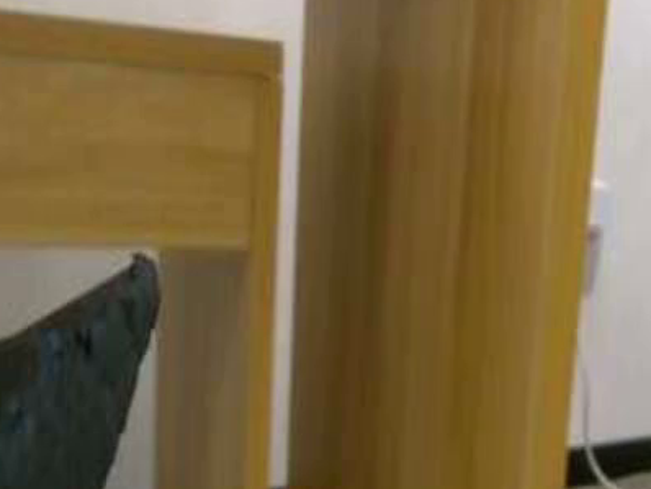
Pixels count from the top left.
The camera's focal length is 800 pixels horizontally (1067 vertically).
Input: Distance of pixel (403,458) from the lens?
a. 5 inches b. 20 inches c. 40 inches d. 10 inches
Output: b
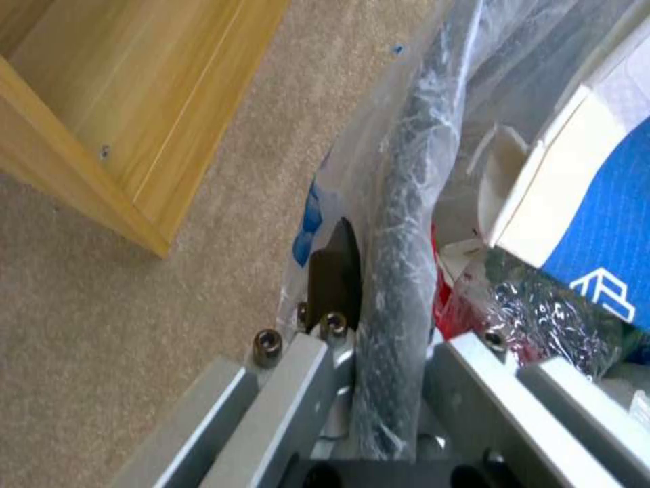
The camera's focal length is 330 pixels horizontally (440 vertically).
Input: Distance of pixel (395,306) from the lens?
a. 3 inches b. 7 inches c. 16 inches
Output: a
